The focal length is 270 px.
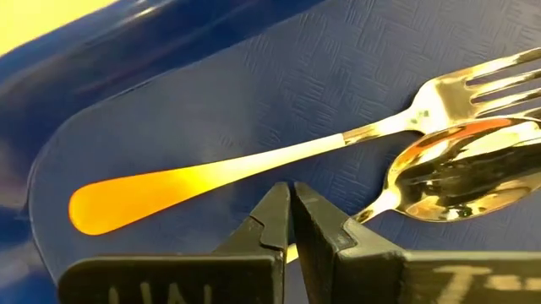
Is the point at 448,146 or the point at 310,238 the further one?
the point at 448,146

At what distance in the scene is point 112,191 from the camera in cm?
11.4

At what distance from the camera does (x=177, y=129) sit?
0.373 ft

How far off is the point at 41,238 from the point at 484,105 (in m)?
0.190

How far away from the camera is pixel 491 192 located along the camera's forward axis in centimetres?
10.3

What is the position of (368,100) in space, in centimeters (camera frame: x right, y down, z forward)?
(4.0, -2.1, 11.1)

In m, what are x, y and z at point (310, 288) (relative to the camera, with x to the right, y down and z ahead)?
(0.012, 0.041, 0.082)

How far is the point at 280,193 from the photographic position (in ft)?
0.303

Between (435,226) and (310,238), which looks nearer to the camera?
(310,238)

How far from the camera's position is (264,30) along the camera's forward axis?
111 mm

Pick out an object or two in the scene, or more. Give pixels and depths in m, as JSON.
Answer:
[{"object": "fork", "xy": [254, 165], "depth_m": 0.113}, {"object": "spoon", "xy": [461, 169], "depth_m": 0.104}]

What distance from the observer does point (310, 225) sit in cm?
7.8

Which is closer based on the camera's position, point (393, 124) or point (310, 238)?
point (310, 238)

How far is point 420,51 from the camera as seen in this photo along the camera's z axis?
0.361 ft

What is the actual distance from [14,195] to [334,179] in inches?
5.26

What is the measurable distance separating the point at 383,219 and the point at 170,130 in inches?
3.75

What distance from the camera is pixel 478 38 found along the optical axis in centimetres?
10.9

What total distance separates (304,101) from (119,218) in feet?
0.297
